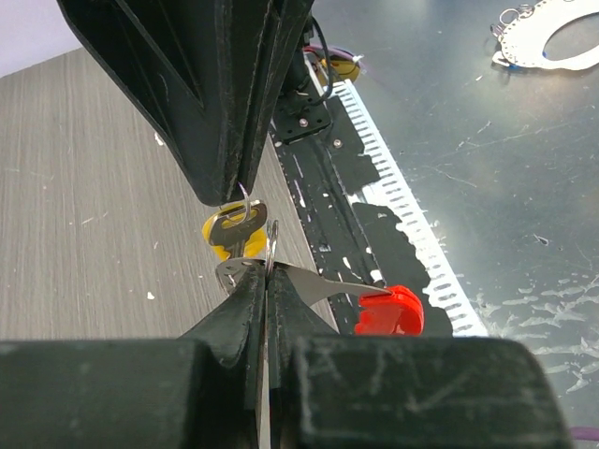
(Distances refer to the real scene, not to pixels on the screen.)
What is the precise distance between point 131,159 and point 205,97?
1.612ft

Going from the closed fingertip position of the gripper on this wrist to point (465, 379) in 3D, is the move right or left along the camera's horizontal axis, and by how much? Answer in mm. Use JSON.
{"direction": "right", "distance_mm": 27}

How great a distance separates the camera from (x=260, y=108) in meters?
0.120

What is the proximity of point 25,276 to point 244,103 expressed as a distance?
20.33 inches

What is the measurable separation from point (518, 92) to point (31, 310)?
2.132ft

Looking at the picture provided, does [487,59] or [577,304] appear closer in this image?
[577,304]

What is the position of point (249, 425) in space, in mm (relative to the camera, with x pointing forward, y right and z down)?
(64, -8, 32)

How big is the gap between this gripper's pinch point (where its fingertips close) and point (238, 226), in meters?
0.020

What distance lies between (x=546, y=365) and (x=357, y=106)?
0.355 m

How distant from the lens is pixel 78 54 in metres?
0.689

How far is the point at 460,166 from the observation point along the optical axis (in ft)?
1.548

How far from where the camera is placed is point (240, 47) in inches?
3.90

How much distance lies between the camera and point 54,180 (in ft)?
1.840

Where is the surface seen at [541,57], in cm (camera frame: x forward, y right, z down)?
(52.3, 30.0, -20.8)

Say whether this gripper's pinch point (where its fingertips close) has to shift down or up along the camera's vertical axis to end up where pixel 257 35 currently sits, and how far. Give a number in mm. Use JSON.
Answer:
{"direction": "up", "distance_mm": 67}

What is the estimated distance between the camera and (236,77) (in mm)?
104

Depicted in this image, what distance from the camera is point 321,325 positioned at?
0.090 metres

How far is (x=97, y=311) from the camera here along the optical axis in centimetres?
45.5

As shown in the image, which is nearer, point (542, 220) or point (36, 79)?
point (542, 220)

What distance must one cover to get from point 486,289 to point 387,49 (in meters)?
0.357

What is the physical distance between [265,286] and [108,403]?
93mm

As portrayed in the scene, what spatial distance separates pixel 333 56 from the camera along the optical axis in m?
0.579

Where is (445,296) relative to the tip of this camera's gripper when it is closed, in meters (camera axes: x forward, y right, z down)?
(0.258, 0.155, 0.053)

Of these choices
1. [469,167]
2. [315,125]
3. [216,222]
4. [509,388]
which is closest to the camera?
[509,388]

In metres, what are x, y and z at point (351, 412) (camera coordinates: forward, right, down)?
(0.031, 0.004, 0.014)

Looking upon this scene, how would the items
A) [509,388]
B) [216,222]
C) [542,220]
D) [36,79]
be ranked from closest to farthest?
[509,388]
[216,222]
[542,220]
[36,79]

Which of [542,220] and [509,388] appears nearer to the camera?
[509,388]
